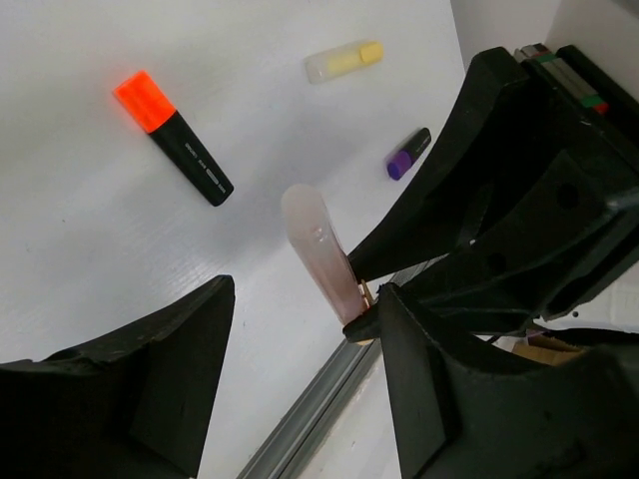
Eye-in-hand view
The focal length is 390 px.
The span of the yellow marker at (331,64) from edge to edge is 1 in.
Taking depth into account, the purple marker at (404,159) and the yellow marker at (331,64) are 6 in apart.
